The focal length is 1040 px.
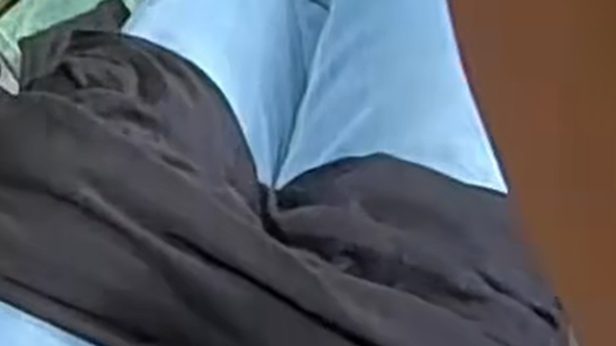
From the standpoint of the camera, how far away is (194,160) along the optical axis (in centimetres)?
52.8

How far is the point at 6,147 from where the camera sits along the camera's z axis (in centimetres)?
54.1

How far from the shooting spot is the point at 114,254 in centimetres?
48.6

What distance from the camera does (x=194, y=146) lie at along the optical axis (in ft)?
1.75

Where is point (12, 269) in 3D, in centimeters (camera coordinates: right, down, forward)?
(-13.7, 4.5, 47.0)

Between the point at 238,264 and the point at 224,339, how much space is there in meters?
0.04

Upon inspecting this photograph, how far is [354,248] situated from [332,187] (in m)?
0.04

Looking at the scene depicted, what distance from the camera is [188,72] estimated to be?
0.57m

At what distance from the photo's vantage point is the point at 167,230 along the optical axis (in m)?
0.49

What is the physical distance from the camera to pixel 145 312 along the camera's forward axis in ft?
1.58

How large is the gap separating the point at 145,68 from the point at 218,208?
0.11m

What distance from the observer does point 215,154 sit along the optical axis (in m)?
0.55

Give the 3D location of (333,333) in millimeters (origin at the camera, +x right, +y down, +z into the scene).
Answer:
(12, 76, 492)

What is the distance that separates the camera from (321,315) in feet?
1.61

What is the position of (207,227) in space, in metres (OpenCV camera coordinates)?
(-0.048, 0.026, 0.492)
